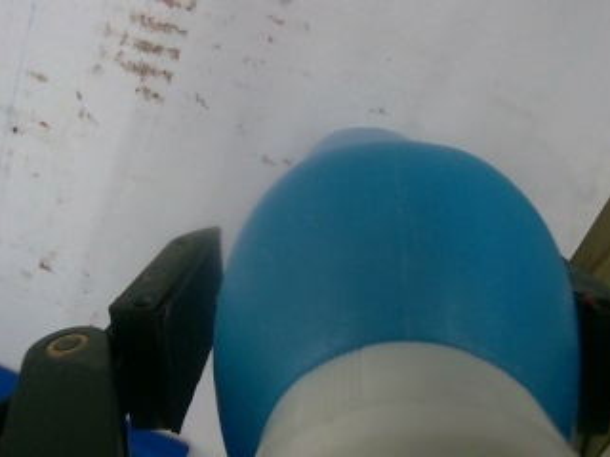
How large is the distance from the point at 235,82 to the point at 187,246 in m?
0.134

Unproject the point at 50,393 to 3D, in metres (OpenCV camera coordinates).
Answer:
(-0.035, 0.023, 0.058)

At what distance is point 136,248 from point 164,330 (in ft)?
0.566

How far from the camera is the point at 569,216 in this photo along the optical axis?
204 mm

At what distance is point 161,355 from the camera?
7.2 cm

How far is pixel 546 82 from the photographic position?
0.193m

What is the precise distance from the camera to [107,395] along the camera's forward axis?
5.8 centimetres

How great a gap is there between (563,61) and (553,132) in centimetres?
3.2

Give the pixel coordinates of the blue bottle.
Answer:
(397, 286)

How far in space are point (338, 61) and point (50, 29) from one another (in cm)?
14.5

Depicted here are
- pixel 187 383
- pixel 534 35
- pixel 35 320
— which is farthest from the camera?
pixel 35 320

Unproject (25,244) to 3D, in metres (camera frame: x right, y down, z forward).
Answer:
(-0.159, 0.009, 0.236)

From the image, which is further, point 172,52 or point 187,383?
point 172,52

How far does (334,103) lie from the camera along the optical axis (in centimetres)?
20.3

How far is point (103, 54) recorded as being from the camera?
208 mm

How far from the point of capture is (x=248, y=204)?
218 mm

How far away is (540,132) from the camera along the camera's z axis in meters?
0.197

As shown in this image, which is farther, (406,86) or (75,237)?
(75,237)
